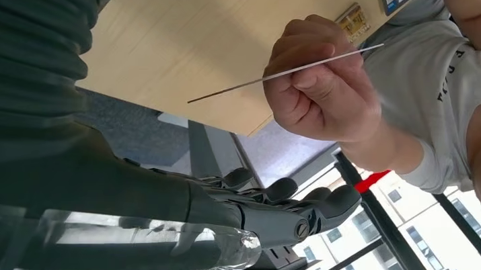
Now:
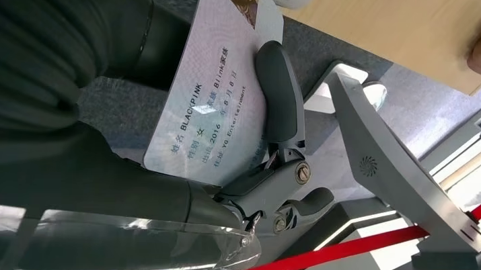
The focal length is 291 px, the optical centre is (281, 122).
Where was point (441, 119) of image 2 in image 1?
[303, 147]
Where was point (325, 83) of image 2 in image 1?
hidden
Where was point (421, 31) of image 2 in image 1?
[157, 83]
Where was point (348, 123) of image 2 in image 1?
[197, 142]
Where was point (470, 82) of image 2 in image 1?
[242, 127]
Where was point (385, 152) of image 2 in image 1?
[224, 173]
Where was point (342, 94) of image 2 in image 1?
hidden
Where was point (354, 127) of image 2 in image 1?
[201, 147]
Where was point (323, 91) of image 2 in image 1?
hidden
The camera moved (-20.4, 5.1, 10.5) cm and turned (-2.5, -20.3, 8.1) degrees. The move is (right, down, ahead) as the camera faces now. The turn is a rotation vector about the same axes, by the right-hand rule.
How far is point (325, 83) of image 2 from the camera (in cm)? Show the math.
In image 1: hidden, so can't triangulate
Depth by eye: about 152.6 cm
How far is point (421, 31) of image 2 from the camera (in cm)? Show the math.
In image 1: (157, 83)
Lens distortion: small
Without the rotation = (157, 83) rotated by (2.5, 20.3, -8.1) degrees = (262, 83)
Disparity in x = 262 - 421 = -159 px
Pixels from centre = 262 - 281 = -19 px
Depth = (focal length * move right - pixels from centre * move ahead) / disparity = (291 * (-20.4) - (-19) * 10.5) / (-159) = (-5936.4 - (-199.5)) / (-159) = -5736.9 / (-159) = 36.1 cm
